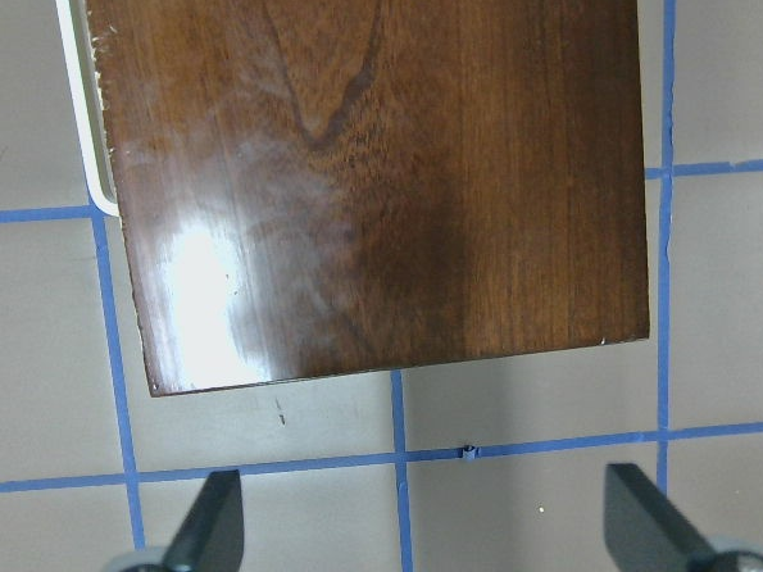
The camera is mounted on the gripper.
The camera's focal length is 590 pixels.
distance from fingertips to the white handle seen at 89,122: 28 centimeters.
